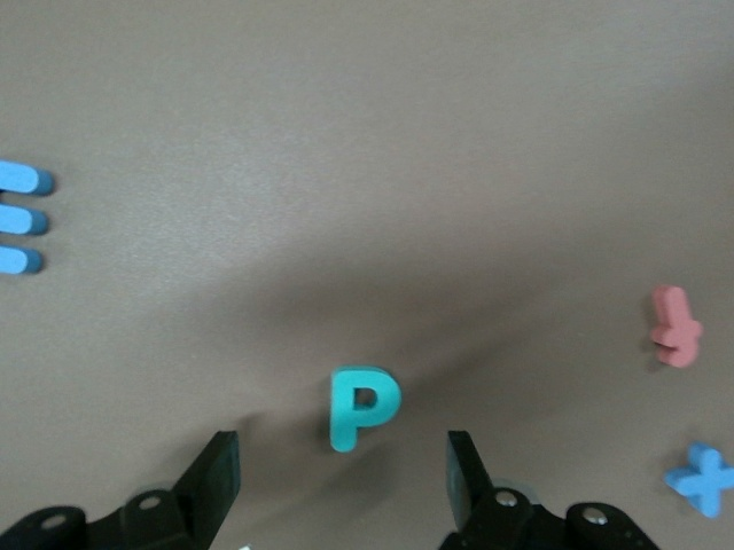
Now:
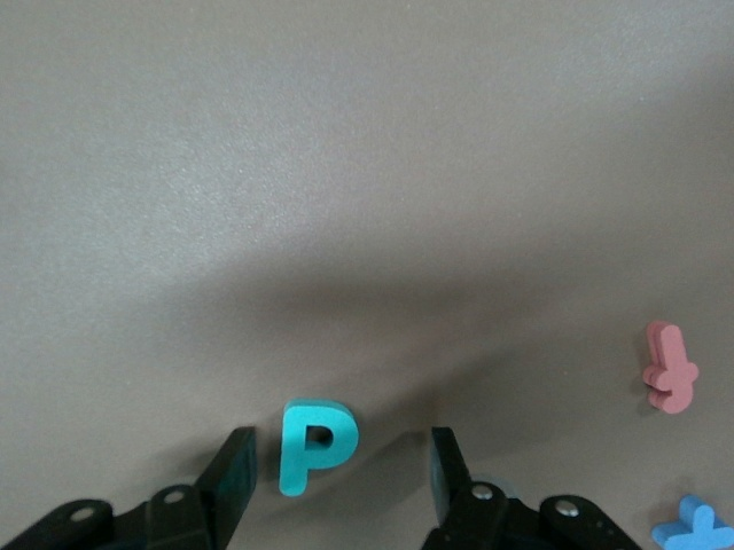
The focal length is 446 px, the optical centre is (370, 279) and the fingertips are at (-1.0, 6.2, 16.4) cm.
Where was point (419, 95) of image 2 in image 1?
[441, 89]
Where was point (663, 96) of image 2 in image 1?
[663, 94]
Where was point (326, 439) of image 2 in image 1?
[371, 400]
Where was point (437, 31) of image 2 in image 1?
[455, 31]
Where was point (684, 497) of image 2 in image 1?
[692, 444]
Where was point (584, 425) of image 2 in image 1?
[599, 383]
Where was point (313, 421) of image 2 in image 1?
[359, 384]
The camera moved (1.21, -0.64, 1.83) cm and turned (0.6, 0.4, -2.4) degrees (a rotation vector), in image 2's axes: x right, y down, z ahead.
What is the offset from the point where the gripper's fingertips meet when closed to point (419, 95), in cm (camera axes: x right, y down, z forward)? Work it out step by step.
Match in image 1: (441, 89)
Lens distortion: small
With the camera's turn undone = (441, 89) rotated by (-0.6, -0.4, 2.4) degrees = (445, 98)
Disparity in x = 445 - 419 = 26 px
Pixels from centre = 445 - 370 = 75 px
Depth = (focal length · move right - pixels from centre · move ahead) / disparity = (446 · 1.21 - 75 · 1.83) / 26 = (539.66 - 137.25) / 26 = 402.41 / 26 = 15.5 cm
Right of the camera = (x - centre x) · depth / focal length = (419 - 370) · 15.5 / 446 = 1.7 cm
Down from the camera = (y - centre y) · depth / focal length = (95 - 279) · 15.5 / 446 = -6.4 cm
Offset = (right, down, depth) - fingertips = (1.7, -6.4, 15.5) - (-1.0, 6.2, 16.4) = (2.7, -12.6, -0.9) cm
Would closing now pinch that exact spot? no
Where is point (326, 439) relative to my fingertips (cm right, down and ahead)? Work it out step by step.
Match in image 1: (371, 400)
Lens distortion: small
With the camera's turn undone = (371, 400) rotated by (-0.6, -0.4, 2.4) degrees = (363, 405)
Disparity in x = 363 - 326 = 37 px
Pixels from centre = 363 - 370 = -7 px
Depth = (focal length · move right - pixels from centre · move ahead) / disparity = (446 · 1.21 - (-7) · 1.83) / 37 = (539.66 - (-12.81)) / 37 = 552.47 / 37 = 14.9 cm
Right of the camera = (x - centre x) · depth / focal length = (326 - 370) · 14.9 / 446 = -1.5 cm
Down from the camera = (y - centre y) · depth / focal length = (439 - 279) · 14.9 / 446 = 5.3 cm
Offset = (right, down, depth) - fingertips = (-1.5, 5.3, 14.9) - (-1.0, 6.2, 16.4) = (-0.5, -0.9, -1.5) cm
Would closing now pinch that exact spot? maybe
